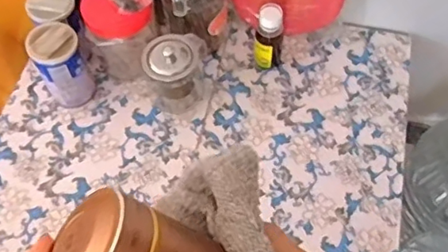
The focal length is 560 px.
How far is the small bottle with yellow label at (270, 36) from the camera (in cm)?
82.3
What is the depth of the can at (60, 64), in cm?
78.2
